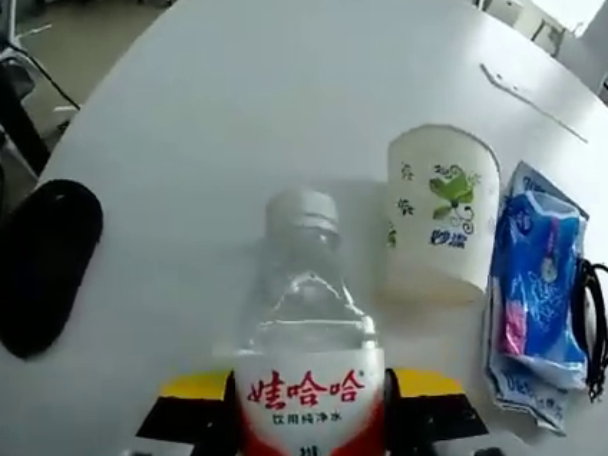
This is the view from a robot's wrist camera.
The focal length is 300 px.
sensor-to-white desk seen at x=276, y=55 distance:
246 millimetres
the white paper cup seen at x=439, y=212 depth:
126 millimetres
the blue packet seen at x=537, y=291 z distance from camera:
156 millimetres
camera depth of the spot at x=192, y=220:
157 millimetres
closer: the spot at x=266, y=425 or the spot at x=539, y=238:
the spot at x=266, y=425
